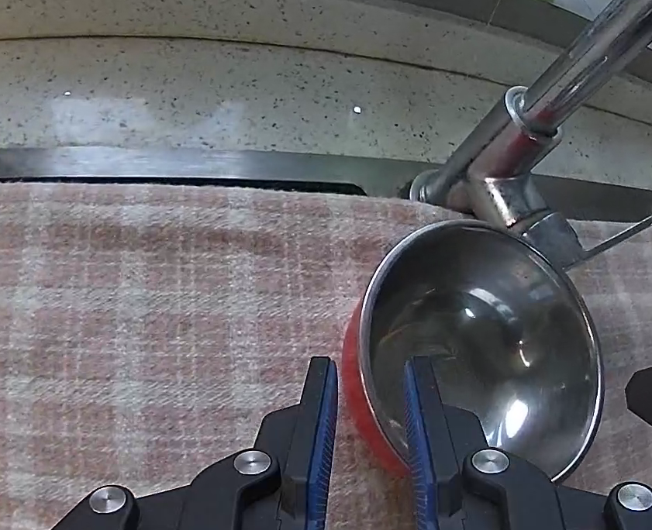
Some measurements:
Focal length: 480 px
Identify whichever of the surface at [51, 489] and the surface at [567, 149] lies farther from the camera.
surface at [567, 149]
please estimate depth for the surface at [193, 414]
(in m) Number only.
0.181
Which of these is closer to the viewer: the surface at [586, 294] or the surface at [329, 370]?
surface at [329, 370]
